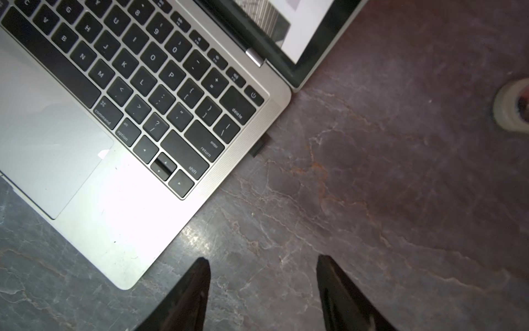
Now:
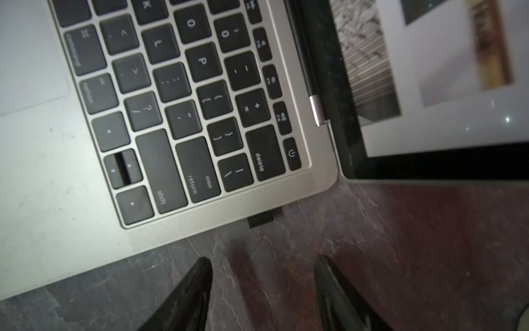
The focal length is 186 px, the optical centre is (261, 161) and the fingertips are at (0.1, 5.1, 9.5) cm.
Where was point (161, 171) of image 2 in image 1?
[184, 155]
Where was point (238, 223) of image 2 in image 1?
[246, 160]
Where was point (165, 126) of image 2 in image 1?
[172, 127]
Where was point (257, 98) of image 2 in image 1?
[214, 75]
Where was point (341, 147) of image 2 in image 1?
[281, 70]
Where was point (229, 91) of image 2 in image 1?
[196, 82]
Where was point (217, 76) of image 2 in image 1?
[184, 78]
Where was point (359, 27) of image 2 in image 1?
out of view
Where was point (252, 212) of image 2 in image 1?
[249, 147]
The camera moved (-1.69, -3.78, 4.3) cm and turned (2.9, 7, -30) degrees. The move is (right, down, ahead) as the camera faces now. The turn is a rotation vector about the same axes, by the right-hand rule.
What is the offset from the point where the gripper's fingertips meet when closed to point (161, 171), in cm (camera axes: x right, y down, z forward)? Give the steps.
Same point in image 1: (184, 155)
Lens distortion: small
Corrected for the turn = (184, 155) rotated by (-2.9, -7, 30) degrees = (169, 118)
Parallax in y = 118 − 171 = -53 px
Pixels from centre = 118 − 161 = -43 px
Depth = (focal length × move down − pixels from centre × move ahead) / parallax = (186 × (-3.78) − (-43) × 4.3) / (-53) = (-703.08 − (-184.9)) / (-53) = -518.18 / (-53) = 9.8 cm
Right of the camera = (x − centre x) × depth / focal length = (161 − 261) × 9.8 / 186 = -5.3 cm
Down from the camera = (y − centre y) × depth / focal length = (171 − 161) × 9.8 / 186 = 0.5 cm
From the fingertips = (right, down, depth) − fingertips = (-5.3, 0.5, 9.8) − (0.1, 5.1, 9.5) = (-5.4, -4.6, 0.3) cm
Between the fingers? no
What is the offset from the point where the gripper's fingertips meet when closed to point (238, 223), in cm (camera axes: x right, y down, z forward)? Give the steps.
Same point in image 1: (246, 160)
Lens distortion: small
Corrected for the turn = (246, 160) rotated by (-2.9, -7, 30) degrees = (224, 156)
Parallax in y = 156 − 223 = -67 px
Pixels from centre = 156 − 161 = -5 px
Depth = (focal length × move down − pixels from centre × move ahead) / parallax = (186 × (-3.78) − (-5) × 4.3) / (-67) = (-703.08 − (-21.5)) / (-67) = -681.58 / (-67) = 10.2 cm
Right of the camera ≈ -1.2 cm
Down from the camera ≈ 3.2 cm
From the fingertips = (right, down, depth) − fingertips = (-1.2, 3.2, 10.2) − (0.1, 5.1, 9.5) = (-1.3, -1.9, 0.7) cm
Between the fingers? maybe
